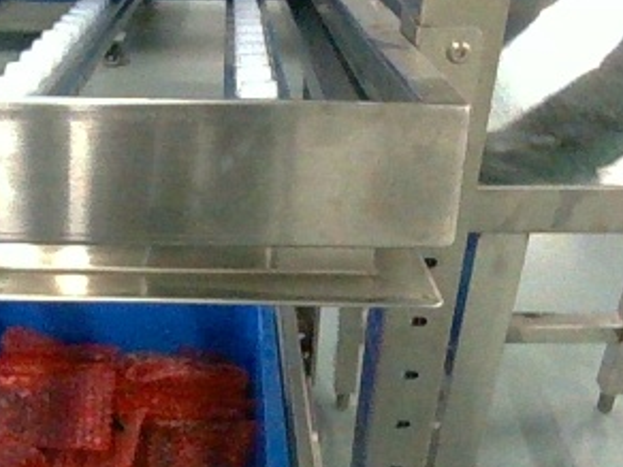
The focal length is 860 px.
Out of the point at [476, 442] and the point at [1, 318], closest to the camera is the point at [476, 442].
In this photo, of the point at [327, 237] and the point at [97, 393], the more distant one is the point at [97, 393].
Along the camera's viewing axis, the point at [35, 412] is 89 centimetres out.
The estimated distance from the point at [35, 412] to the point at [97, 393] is 7 centimetres.
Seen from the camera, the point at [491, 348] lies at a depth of 68 centimetres.
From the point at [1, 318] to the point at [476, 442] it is 56 centimetres.
